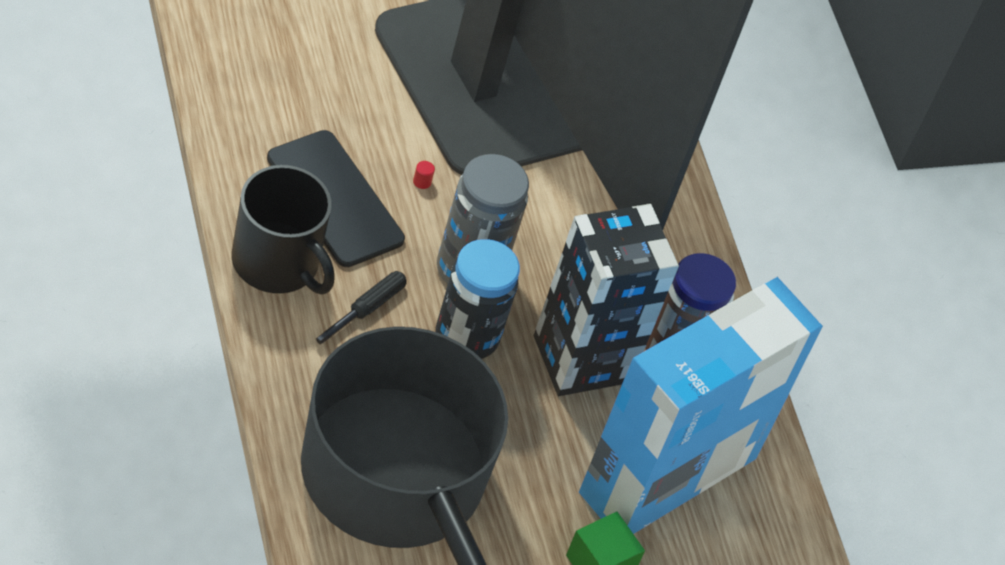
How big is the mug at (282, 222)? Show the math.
True size ≈ 11.7 cm
Edges: (282, 165), (282, 293)
Size in the image = 293 − 165 = 128 px
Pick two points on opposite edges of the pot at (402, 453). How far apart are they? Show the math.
True size ≈ 19.2 cm
Edges: (388, 546), (421, 328)
Size in the image = √((421 − 388)² + (546 − 328)²) = 220 px
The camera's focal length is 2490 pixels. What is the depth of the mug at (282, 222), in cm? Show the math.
Depth = focal length × true size ÷ size in the image = 2490 × 11.7 ÷ 128 = 227.6 cm
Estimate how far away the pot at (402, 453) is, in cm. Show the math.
Depth = focal length × true size ÷ size in the image = 2490 × 19.2 ÷ 220 = 217.3 cm
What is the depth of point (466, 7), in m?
2.409
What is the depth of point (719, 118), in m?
3.696
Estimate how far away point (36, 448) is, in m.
3.148
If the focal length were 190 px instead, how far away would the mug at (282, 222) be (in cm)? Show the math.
Depth = focal length × true size ÷ size in the image = 190 × 11.7 ÷ 128 = 17.4 cm
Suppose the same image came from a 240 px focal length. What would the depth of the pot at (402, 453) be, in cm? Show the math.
Depth = focal length × true size ÷ size in the image = 240 × 19.2 ÷ 220 = 20.9 cm
